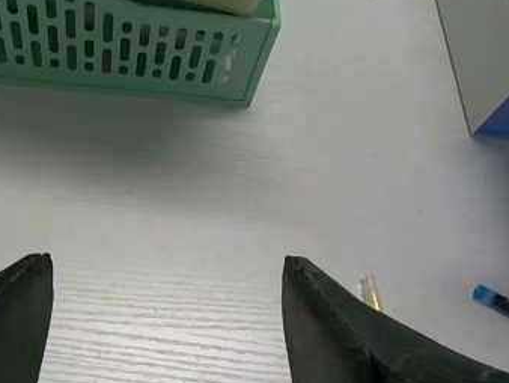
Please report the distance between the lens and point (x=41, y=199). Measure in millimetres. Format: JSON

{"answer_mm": 382}

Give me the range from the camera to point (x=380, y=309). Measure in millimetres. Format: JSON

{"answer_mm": 401}

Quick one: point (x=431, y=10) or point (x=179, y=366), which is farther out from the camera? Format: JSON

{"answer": "point (x=431, y=10)"}

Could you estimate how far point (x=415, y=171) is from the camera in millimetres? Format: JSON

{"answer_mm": 470}

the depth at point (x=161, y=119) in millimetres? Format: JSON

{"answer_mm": 436}

